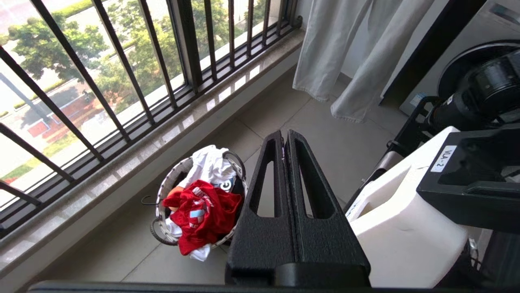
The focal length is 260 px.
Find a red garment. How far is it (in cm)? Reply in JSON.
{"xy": [206, 204], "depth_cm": 94.3}
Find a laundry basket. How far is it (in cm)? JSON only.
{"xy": [181, 168], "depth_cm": 112.7}
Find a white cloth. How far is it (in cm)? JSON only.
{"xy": [336, 16], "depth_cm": 91.9}
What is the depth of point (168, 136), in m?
1.245
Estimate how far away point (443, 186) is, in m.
0.234
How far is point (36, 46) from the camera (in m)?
0.705
